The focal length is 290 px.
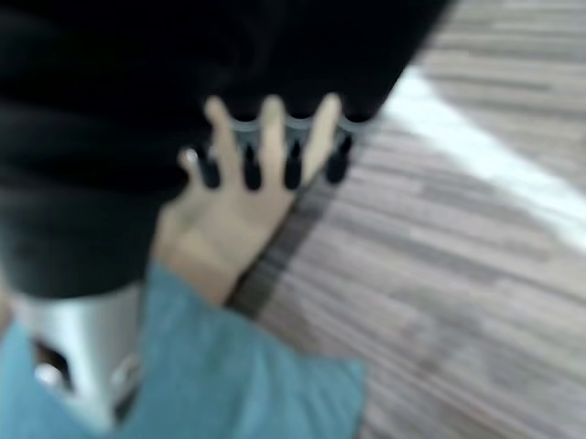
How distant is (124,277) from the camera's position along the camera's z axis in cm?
6.8

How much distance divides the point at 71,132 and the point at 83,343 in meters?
0.046

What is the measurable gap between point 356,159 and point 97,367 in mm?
592

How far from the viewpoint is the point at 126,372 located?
0.077 meters

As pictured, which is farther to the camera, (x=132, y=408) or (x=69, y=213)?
(x=132, y=408)

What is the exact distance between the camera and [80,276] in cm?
6.2

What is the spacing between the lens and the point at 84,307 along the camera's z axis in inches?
2.47

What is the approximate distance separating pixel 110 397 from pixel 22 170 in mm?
60

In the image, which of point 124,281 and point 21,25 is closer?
point 21,25

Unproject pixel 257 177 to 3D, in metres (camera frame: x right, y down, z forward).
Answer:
(-0.011, -0.029, 0.148)

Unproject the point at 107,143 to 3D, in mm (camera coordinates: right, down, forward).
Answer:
(-31, -16, 53)

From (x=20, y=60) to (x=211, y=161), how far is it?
9.3 centimetres

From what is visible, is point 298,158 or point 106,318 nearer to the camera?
point 106,318

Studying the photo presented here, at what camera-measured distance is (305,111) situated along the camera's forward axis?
0.102m

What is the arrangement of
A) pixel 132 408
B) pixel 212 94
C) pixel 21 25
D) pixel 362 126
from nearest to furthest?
pixel 21 25 → pixel 212 94 → pixel 132 408 → pixel 362 126

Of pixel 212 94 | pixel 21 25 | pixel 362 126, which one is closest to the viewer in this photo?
pixel 21 25

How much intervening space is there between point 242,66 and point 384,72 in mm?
41

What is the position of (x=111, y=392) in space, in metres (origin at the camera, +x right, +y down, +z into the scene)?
(-0.043, 0.041, 0.075)

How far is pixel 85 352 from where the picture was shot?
0.221ft

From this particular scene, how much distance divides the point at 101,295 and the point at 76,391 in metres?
0.029

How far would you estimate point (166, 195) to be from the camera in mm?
65

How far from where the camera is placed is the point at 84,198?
2.14 inches

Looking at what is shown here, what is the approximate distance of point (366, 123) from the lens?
11.2cm
